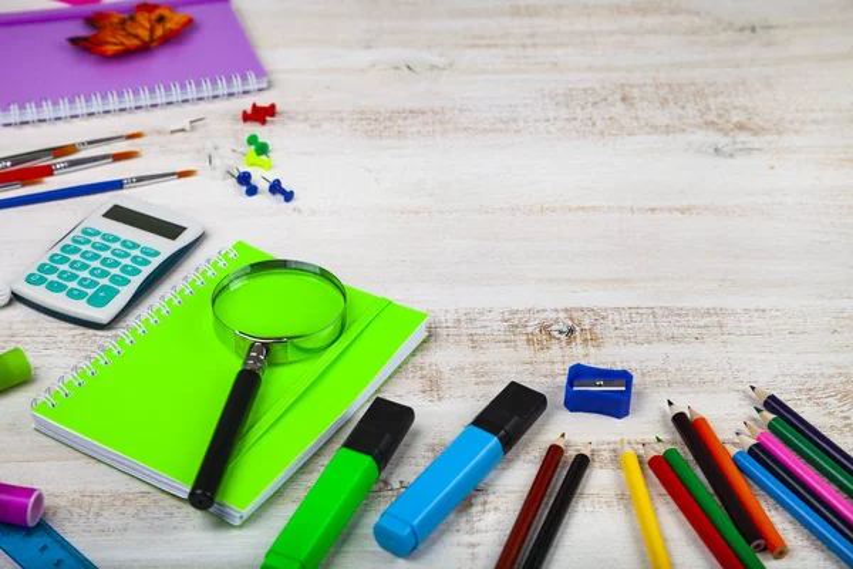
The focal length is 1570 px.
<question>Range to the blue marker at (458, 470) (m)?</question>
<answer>The depth is 0.688m.</answer>
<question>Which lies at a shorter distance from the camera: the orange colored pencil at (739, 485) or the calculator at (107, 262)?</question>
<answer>Going with the orange colored pencil.</answer>
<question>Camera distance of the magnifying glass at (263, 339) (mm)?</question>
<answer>Looks like 736mm.</answer>
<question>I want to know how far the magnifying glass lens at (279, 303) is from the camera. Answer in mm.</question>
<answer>The magnifying glass lens at (279, 303) sits about 759mm away.</answer>
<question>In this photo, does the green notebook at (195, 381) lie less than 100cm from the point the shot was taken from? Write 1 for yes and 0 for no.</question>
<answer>1</answer>
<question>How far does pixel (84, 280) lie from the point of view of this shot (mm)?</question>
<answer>Somewhere near 794mm.</answer>
